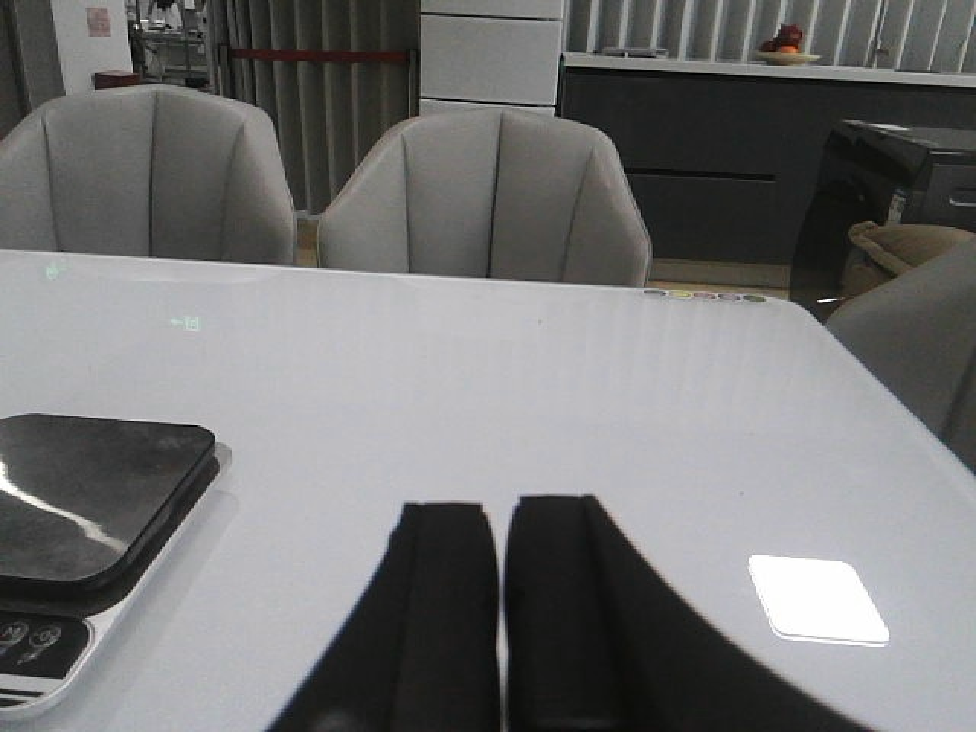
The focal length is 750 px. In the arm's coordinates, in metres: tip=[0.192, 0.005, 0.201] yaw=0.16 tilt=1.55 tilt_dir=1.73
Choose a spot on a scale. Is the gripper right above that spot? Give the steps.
Scale: pixel (96, 491)
Where the gripper would land: (502, 554)
Offset right in the image: about -0.201 m
Offset up in the image: about 0.239 m
Image right, in the arm's axes = (cos(yaw), sin(yaw)) = (cos(0.16), sin(0.16)) = (0.987, 0.159)
Image up, in the arm's axes = (-sin(yaw), cos(yaw)) = (-0.159, 0.987)
Move = offset right * image right + offset up * image up = -0.201 * (0.987, 0.159) + 0.239 * (-0.159, 0.987) = (-0.236, 0.204) m
Target = tip + move = (0.192, 0.005) + (-0.236, 0.204) = (-0.044, 0.209) m
Distance to move = sqrt((-0.236)^2 + 0.204^2) = 0.312 m
Lined up (within 0.02 m)? 0.312 >= 0.02, so no
